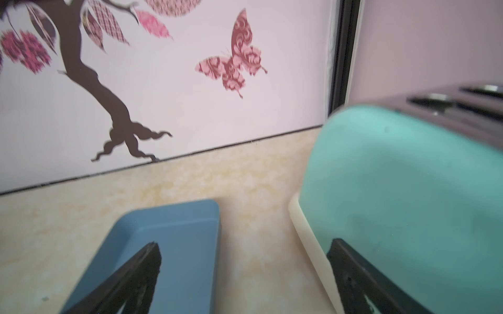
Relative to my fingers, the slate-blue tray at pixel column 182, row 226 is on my left.
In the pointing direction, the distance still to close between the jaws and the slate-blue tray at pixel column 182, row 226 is 16.2 cm.
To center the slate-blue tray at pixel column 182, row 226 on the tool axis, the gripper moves 11.5 cm left and 16.2 cm down.
